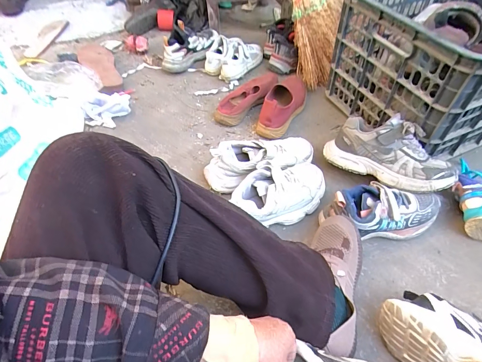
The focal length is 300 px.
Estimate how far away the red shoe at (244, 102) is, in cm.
81.9
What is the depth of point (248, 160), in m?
0.598
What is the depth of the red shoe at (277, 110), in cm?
79.8
